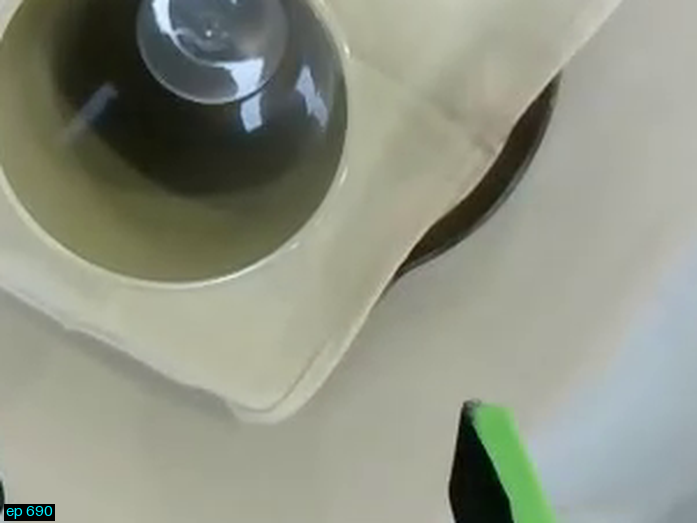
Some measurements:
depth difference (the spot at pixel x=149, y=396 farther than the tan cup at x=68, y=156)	0.17 m
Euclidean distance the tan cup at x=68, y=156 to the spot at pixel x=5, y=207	0.13 m
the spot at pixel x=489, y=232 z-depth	0.38 m
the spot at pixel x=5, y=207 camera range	0.34 m
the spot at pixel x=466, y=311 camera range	0.39 m
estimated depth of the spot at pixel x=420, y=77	0.33 m
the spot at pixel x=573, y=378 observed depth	0.41 m
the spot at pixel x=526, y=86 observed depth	0.33 m
